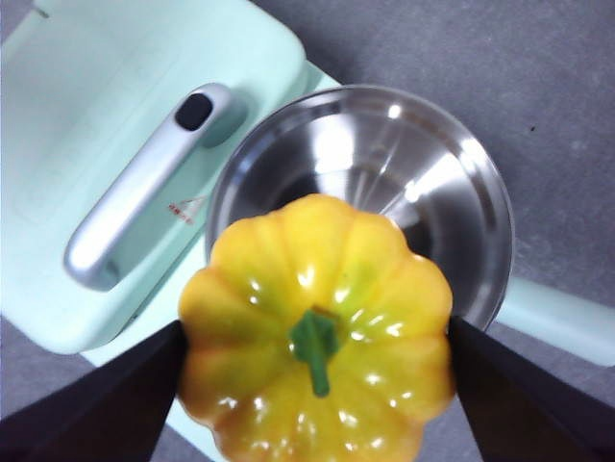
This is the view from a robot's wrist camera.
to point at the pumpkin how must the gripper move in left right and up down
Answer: left by 0 mm and up by 12 mm
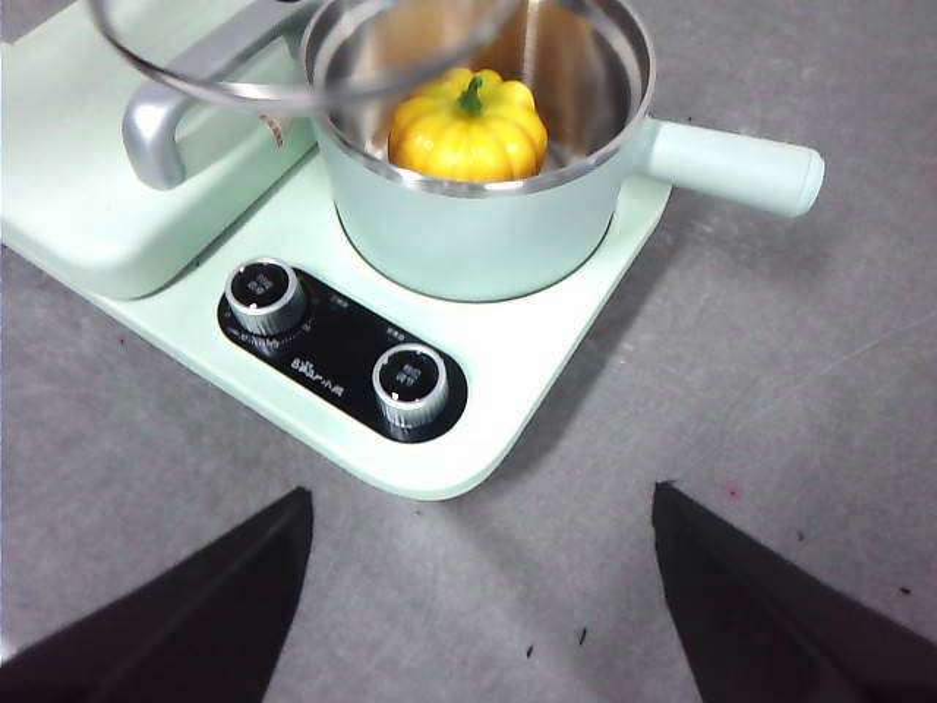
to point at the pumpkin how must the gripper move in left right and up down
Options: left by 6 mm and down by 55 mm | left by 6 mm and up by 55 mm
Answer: left by 6 mm and up by 55 mm
